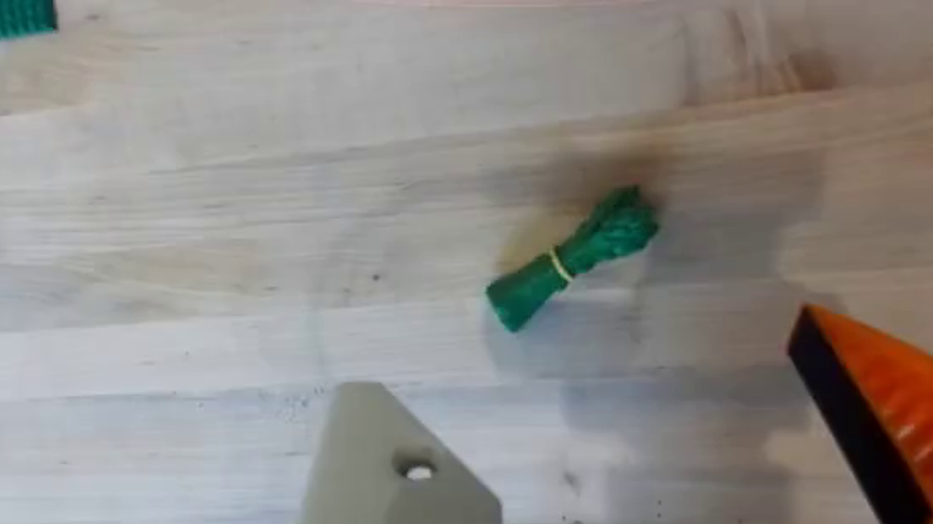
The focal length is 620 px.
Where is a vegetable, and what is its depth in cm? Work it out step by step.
Location: (573, 260)
Opposite edges: (497, 318), (649, 203)
Size in pixels = sqrt((649 - 497)^2 + (318 - 203)^2) = 191 px
Actual size ≈ 9.9 cm
Depth = focal length * actual size / size in pixels = 620 * 9.9 / 191 = 32.1 cm
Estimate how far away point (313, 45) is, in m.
0.360
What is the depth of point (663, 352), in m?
0.337
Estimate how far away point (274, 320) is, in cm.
37.9
